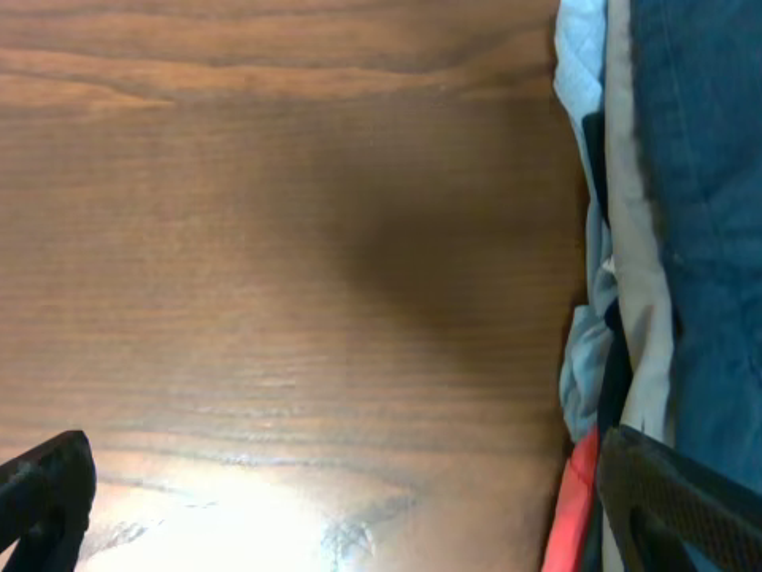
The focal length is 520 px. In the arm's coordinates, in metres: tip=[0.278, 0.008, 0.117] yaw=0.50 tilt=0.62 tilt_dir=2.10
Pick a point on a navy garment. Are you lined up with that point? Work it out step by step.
Navy garment: at (743, 61)
Where the gripper would land if lowered straight down: (349, 423)
Gap right in the picture ≈ 0.158 m
Gap up in the picture ≈ 0.143 m
Picture right, in the arm's axes = (cos(yaw), sin(yaw)) = (cos(0.50), sin(0.50)) = (0.878, 0.479)
Picture up, in the arm's axes = (-sin(yaw), cos(yaw)) = (-0.479, 0.878)
Move = gap right × picture right + gap up × picture up = 0.158 × (0.878, 0.479) + 0.143 × (-0.479, 0.878) = (0.070, 0.201) m
Goal = tip + move = (0.278, 0.008) + (0.070, 0.201) = (0.348, 0.209) m
Distance to move = √(0.070² + 0.201²) = 0.213 m
Lined up (within 0.02 m)? 0.213 ≥ 0.02, so no
